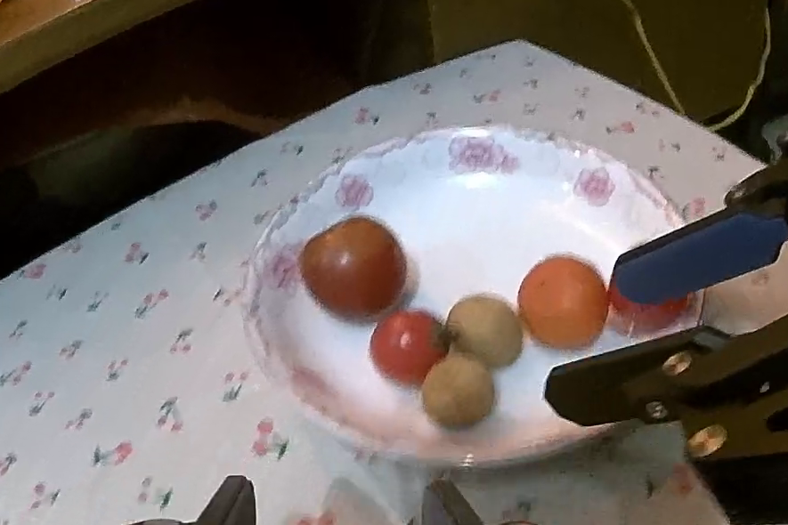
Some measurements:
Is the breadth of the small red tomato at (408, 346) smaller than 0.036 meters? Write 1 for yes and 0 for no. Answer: 1
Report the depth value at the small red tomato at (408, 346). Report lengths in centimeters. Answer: It's about 23.1 centimeters away.
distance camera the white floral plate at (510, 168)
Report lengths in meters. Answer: The camera is 0.300 meters from the white floral plate at (510, 168).
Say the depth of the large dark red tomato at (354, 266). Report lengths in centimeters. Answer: Its depth is about 25.0 centimeters.
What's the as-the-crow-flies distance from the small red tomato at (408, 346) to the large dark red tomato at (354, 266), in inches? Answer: Estimated: 1.6 inches.
